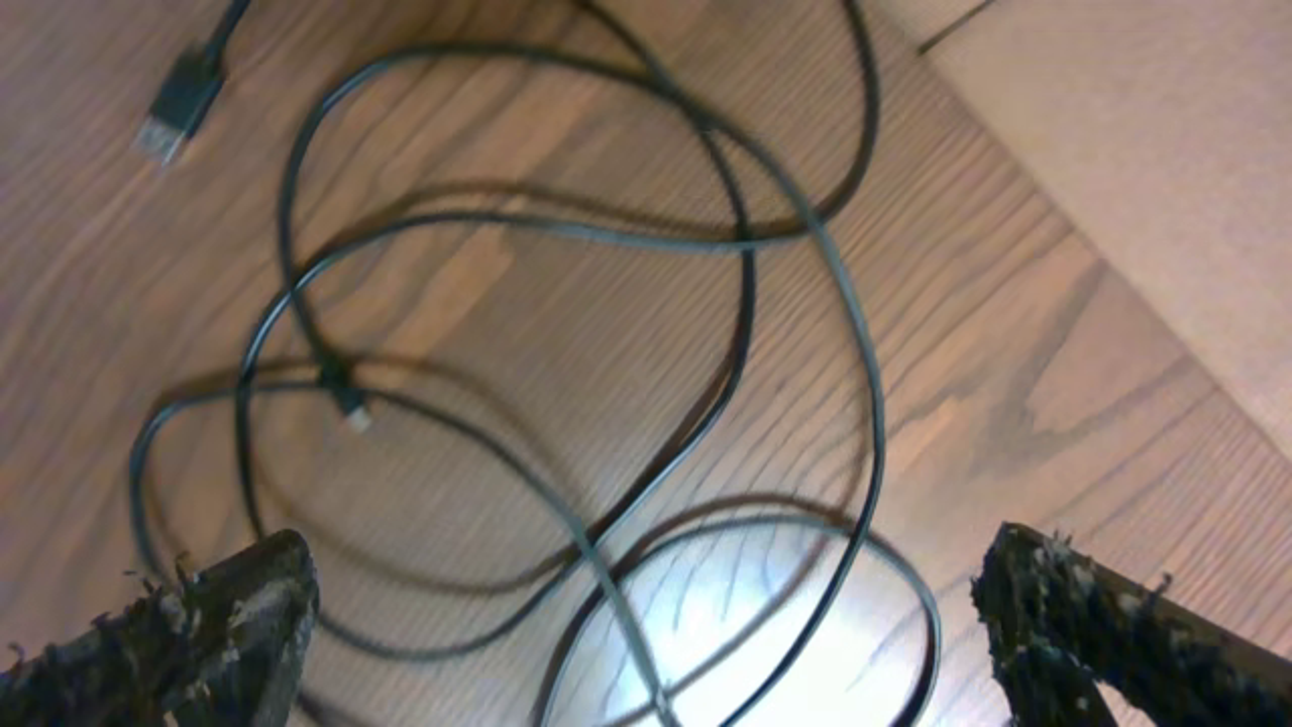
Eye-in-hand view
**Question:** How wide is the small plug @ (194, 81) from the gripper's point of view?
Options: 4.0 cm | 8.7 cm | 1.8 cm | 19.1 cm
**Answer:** 1.8 cm

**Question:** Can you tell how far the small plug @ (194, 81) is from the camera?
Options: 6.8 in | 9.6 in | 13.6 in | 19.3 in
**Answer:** 9.6 in

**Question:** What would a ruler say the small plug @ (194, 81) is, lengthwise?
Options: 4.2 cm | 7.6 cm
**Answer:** 4.2 cm

